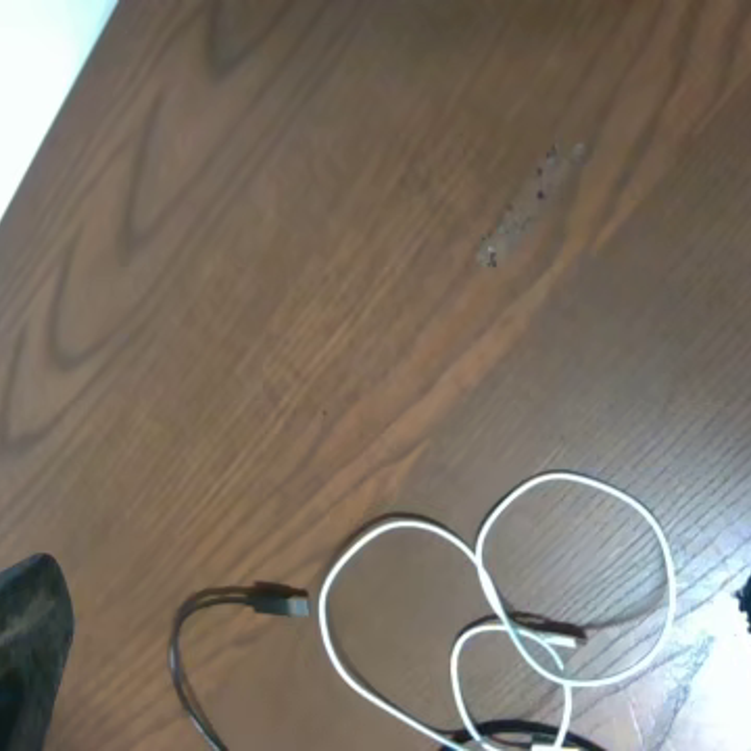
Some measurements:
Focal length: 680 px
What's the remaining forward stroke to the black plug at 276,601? 0.274 meters
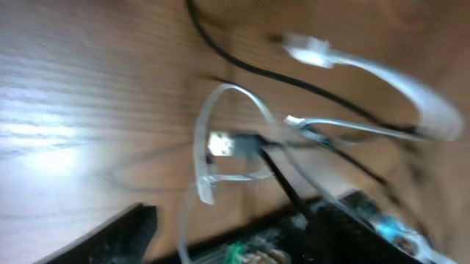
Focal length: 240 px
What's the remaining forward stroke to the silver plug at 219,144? 0.163 meters
